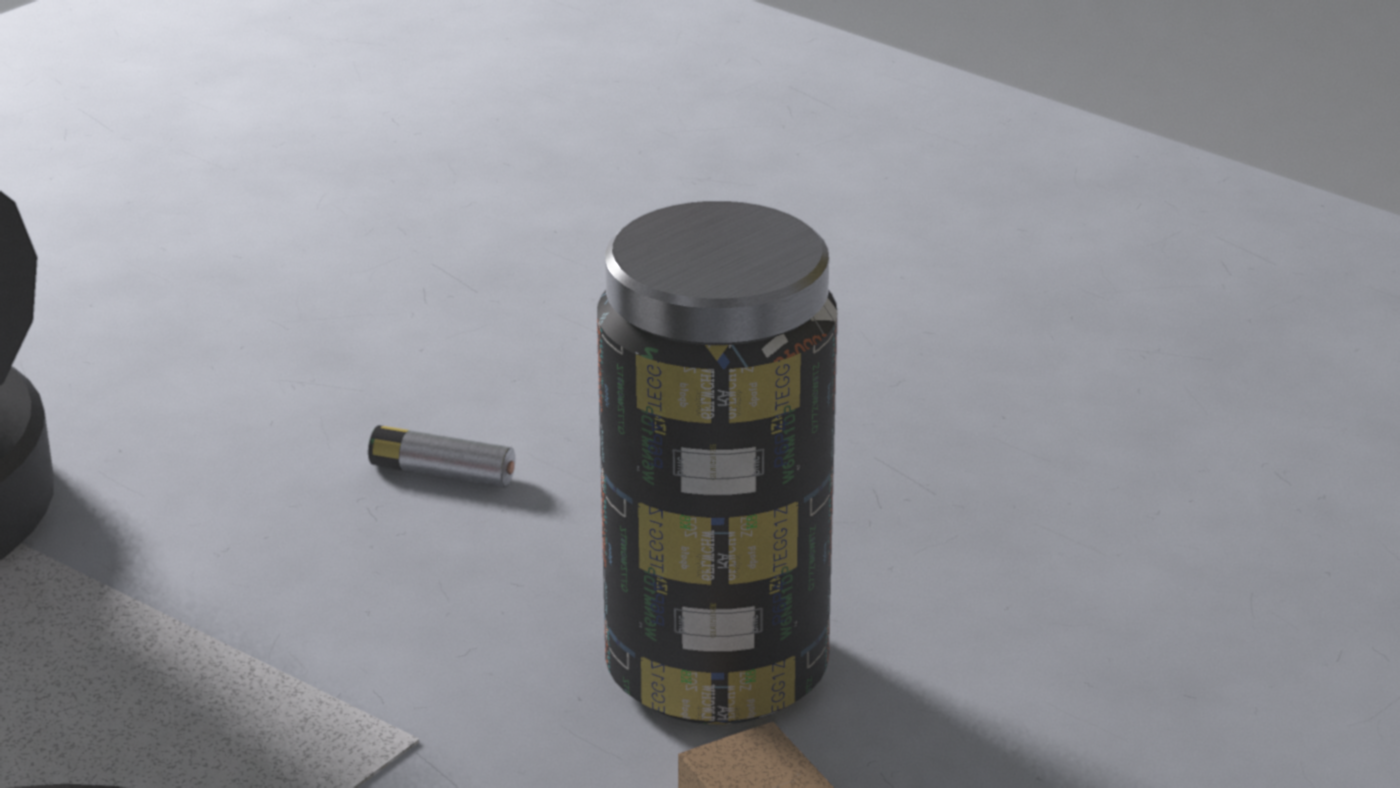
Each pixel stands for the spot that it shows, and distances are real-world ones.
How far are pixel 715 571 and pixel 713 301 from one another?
88 mm

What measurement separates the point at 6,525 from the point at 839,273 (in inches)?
13.74

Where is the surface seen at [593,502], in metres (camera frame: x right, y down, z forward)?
(-0.037, 0.037, 0.972)

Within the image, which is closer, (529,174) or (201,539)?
(201,539)

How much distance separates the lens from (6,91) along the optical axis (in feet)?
4.150

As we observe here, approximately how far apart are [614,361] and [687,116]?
0.444 metres

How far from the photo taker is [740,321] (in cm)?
78.9

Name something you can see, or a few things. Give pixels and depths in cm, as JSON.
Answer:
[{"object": "jar", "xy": [717, 459], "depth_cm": 80.8}]

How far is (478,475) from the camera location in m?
0.975

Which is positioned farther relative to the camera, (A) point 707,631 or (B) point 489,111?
(B) point 489,111

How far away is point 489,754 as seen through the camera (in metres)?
0.851

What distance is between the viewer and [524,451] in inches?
39.39

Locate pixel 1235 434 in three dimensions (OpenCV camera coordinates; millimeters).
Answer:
(191, 14, 1009)

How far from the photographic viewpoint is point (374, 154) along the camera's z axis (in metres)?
1.208

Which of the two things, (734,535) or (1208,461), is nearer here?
(734,535)

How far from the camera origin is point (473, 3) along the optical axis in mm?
1350

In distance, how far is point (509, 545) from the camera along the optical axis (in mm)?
949

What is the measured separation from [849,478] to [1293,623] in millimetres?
164
